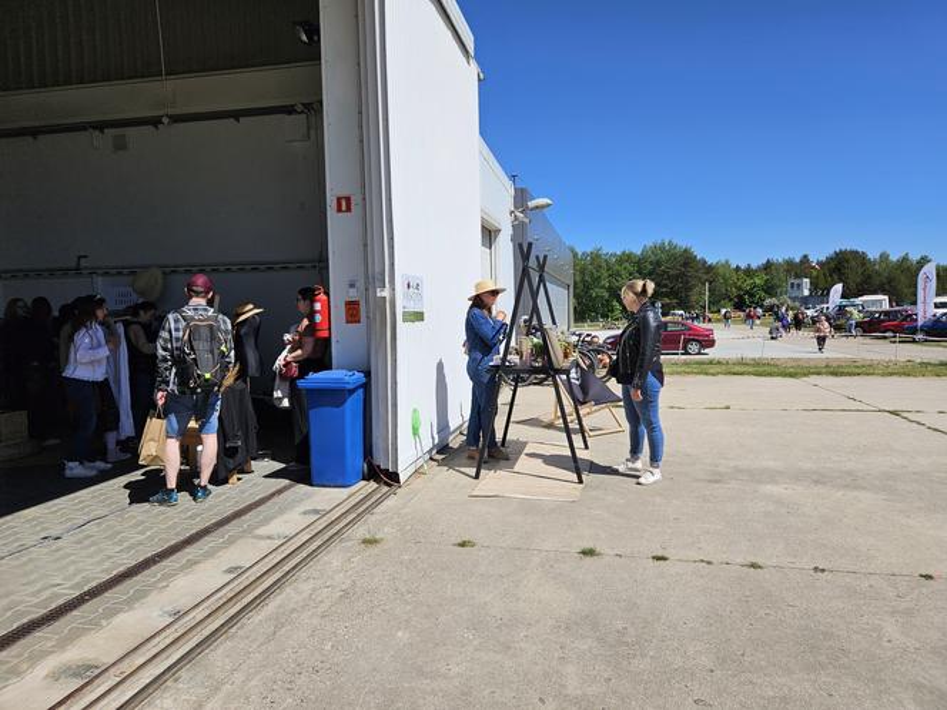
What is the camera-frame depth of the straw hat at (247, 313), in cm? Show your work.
Opposite edges: (233, 322), (263, 309)
Actual size parallel to the image plane: about 31.9 cm
Size in pixels = sqrt((263 - 233)^2 + (322 - 309)^2) = 33 px
Focal length: about 630 px
Distance from the camera = focal length * actual size / size in pixels = 630 * 31.9 / 33 = 609.0 cm
